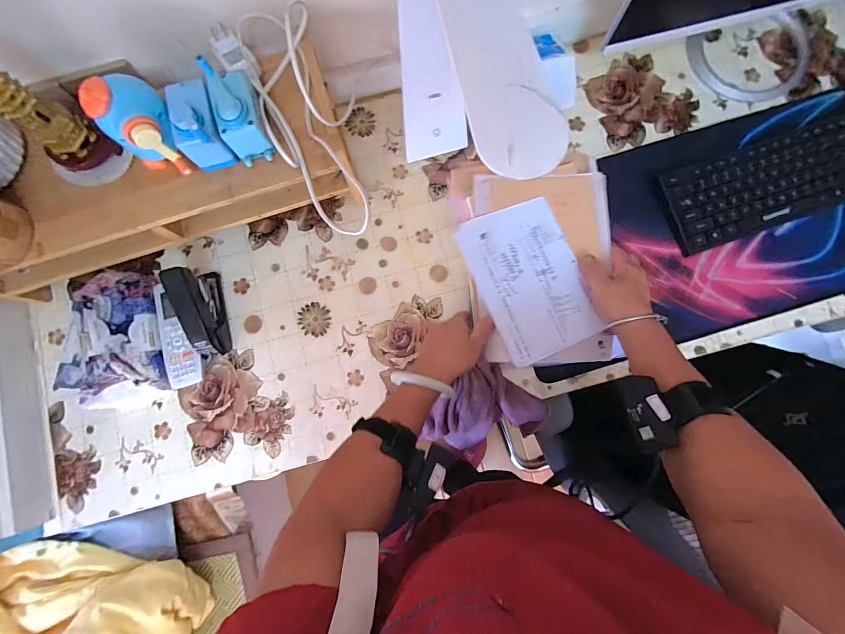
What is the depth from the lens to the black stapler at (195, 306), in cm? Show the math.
Edges: (187, 267), (203, 356)
Actual size across the view ≈ 12.6 cm
Apparent size = sqrt((203 - 187)^2 + (356 - 267)^2) = 90 px
Focal length ≈ 370 px
Distance from the camera = focal length * actual size / apparent size = 370 * 12.6 / 90 = 51.8 cm
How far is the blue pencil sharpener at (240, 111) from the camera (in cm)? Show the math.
Edges: (206, 59), (242, 161)
Actual size across the view ≈ 12.7 cm
Apparent size = sqrt((242 - 206)^2 + (161 - 59)^2) = 108 px
Distance from the camera = focal length * actual size / apparent size = 370 * 12.7 / 108 = 43.5 cm
